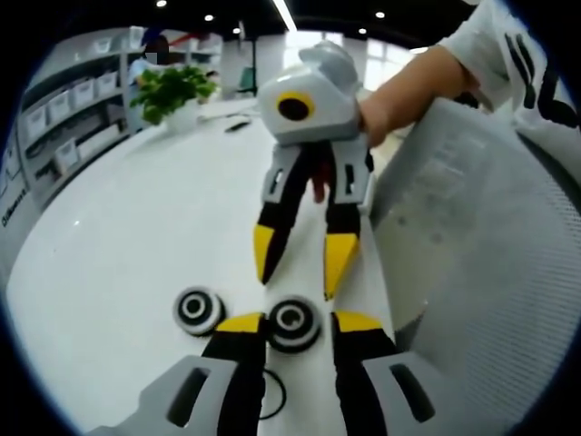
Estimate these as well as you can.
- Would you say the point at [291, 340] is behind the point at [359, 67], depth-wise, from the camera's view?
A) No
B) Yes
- A
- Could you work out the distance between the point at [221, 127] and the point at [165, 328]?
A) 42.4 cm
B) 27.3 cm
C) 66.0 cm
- C
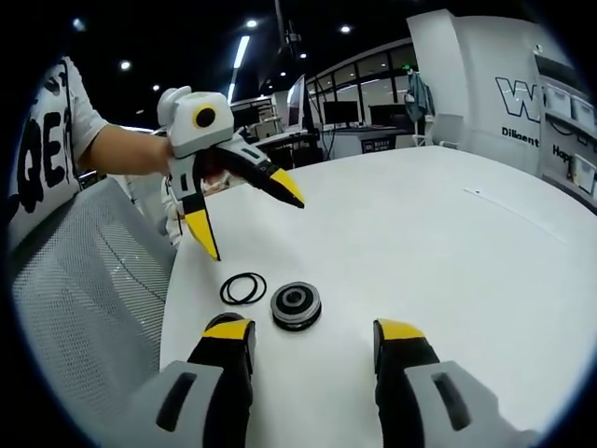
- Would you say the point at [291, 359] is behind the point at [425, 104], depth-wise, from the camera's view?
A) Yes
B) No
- B
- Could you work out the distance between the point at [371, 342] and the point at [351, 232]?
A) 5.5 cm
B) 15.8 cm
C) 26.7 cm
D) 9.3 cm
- B
